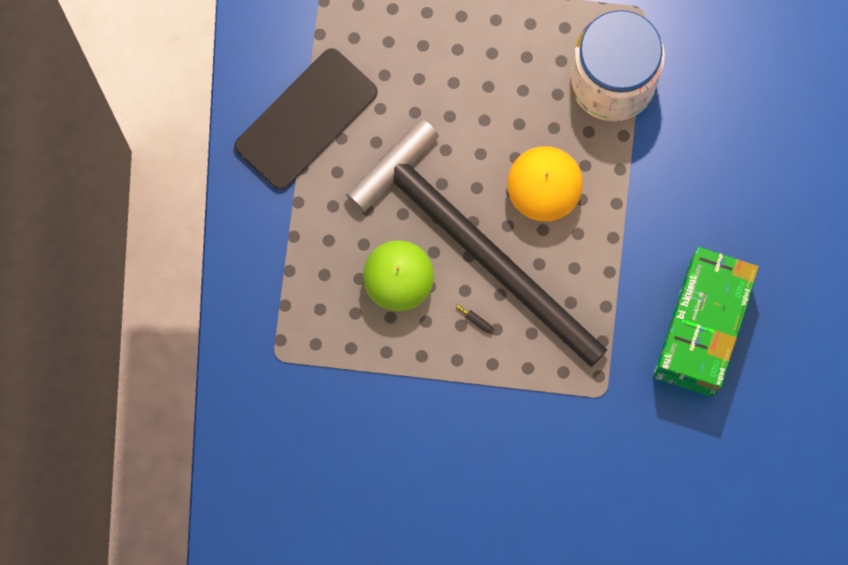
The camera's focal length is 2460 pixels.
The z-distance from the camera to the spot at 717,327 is 2.43 meters.
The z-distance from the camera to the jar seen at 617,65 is 2.43 meters.
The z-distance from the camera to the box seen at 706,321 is 2.43 meters.
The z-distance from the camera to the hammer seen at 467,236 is 2.49 meters.
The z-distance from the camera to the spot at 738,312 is 2.43 meters.
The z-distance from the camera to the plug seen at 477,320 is 2.49 meters.
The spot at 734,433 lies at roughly 2.48 meters from the camera.
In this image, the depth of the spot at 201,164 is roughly 3.39 meters.
